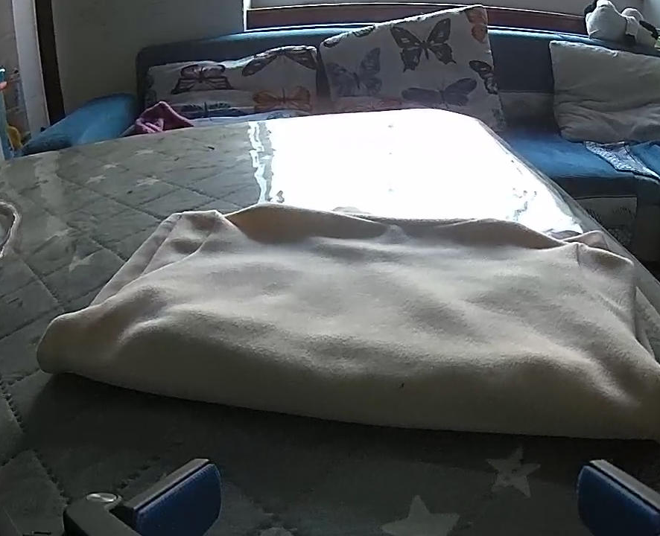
Between the quilted grey worktop at 323,530 and pixel 599,61, the one that comes first in depth is the quilted grey worktop at 323,530.
Between pixel 74,260 and pixel 368,186, the one that comes first in depth is pixel 74,260.
Between pixel 612,220 and pixel 311,356, the one that comes first in depth is pixel 311,356.
Between pixel 91,524 and pixel 279,487, the one that comes first in depth is pixel 91,524.
In the real scene, the quilted grey worktop at 323,530 and pixel 74,260 are separated by 28.2 cm, point to point.
Measured in 3D, the distance from pixel 612,220 to pixel 368,186 is 132.6 cm.
